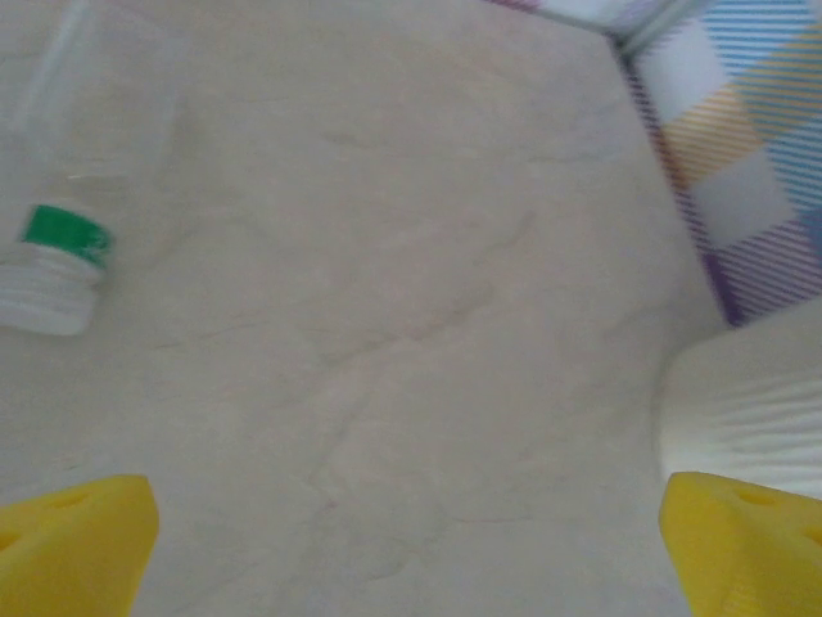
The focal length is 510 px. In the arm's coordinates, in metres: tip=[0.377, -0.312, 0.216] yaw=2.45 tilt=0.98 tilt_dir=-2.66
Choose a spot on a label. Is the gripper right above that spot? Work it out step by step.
Label: pixel (55, 228)
Going straight down, the gripper lands at: (210, 521)
Gap right in the picture ~ -0.089 m
Gap up in the picture ~ 0.113 m
Picture right, in the arm's axes = (cos(yaw), sin(yaw)) = (cos(2.45), sin(2.45)) = (-0.770, 0.638)
Picture up, in the arm's axes = (-sin(yaw), cos(yaw)) = (-0.638, -0.770)
Move = gap right * picture right + gap up * picture up = -0.089 * (-0.770, 0.638) + 0.113 * (-0.638, -0.770) = (-0.004, -0.144) m
Target = tip + move = (0.377, -0.312) + (-0.004, -0.144) = (0.373, -0.456) m
Distance to move = sqrt((-0.004)**2 + (-0.144)**2) = 0.144 m
Lined up (within 0.02 m)? 0.144 >= 0.02, so no
